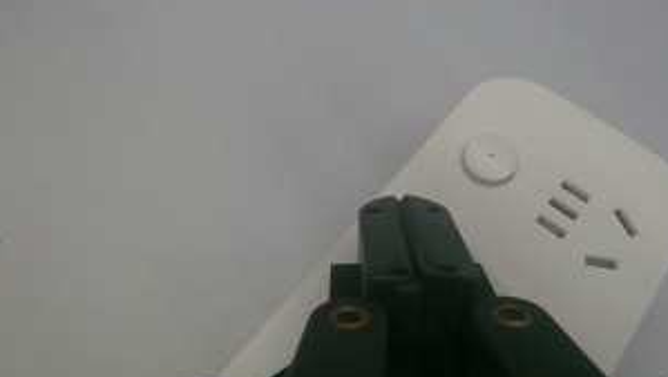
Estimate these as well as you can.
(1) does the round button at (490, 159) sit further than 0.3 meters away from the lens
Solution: no
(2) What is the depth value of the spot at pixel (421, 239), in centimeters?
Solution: 8.0 centimeters
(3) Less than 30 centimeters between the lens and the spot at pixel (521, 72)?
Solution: yes
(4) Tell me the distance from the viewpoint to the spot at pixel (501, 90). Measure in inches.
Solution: 5.4 inches
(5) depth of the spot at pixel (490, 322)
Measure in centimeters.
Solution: 6.5 centimeters
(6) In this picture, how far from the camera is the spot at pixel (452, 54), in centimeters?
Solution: 18.7 centimeters
